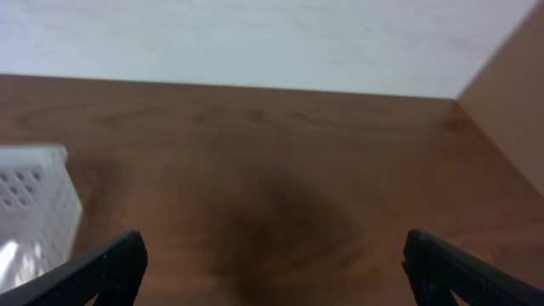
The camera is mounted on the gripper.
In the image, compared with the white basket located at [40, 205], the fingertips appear lower.
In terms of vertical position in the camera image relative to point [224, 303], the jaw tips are further up.
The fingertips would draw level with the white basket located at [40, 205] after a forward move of 108 millimetres.
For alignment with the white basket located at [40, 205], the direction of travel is left.
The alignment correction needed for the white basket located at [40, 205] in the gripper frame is 184 millimetres left and 59 millimetres down.
